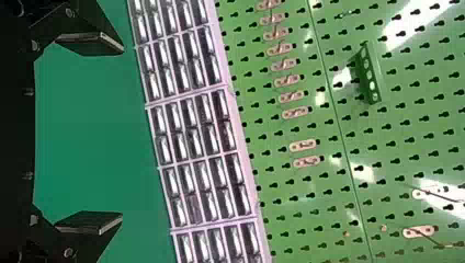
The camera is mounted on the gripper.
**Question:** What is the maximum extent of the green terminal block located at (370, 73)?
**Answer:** End to end, the green terminal block located at (370, 73) spans about 16.3 cm.

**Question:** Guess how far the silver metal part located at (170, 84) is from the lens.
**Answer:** The silver metal part located at (170, 84) sits 61.2 cm from the camera.

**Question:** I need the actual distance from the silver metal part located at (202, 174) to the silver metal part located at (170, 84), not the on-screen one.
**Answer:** The estimated distance from the silver metal part located at (170, 84) to the silver metal part located at (202, 174) is 24.5 cm.

